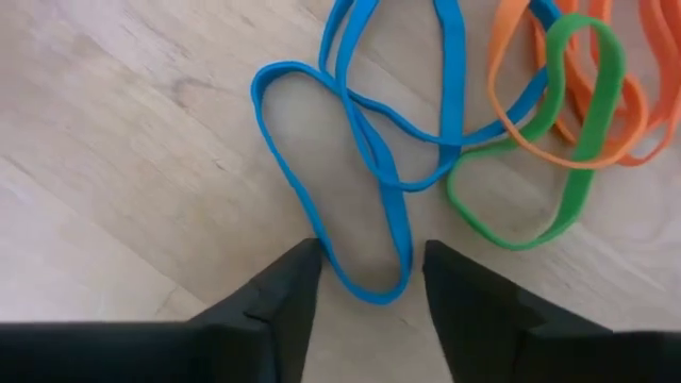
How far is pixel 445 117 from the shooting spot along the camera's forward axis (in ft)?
0.324

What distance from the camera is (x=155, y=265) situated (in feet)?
0.342

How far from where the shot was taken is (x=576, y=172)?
0.097 meters

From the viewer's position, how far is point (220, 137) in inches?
3.97

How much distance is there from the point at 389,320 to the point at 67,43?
0.411 feet

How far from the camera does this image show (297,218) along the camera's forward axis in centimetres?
10.3

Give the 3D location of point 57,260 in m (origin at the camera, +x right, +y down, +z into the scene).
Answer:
(-0.087, 0.021, 0.104)

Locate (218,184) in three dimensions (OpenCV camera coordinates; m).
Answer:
(-0.036, -0.002, 0.102)

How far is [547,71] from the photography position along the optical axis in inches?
3.46

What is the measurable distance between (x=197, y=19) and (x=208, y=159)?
0.040 metres

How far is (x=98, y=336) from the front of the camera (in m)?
0.034

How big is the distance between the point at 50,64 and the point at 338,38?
0.084 meters

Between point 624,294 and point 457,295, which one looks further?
point 624,294

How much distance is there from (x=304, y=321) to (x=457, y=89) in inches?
2.93

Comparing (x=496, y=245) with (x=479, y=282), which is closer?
(x=479, y=282)

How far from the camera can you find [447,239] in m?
0.103

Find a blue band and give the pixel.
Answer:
[351, 160]
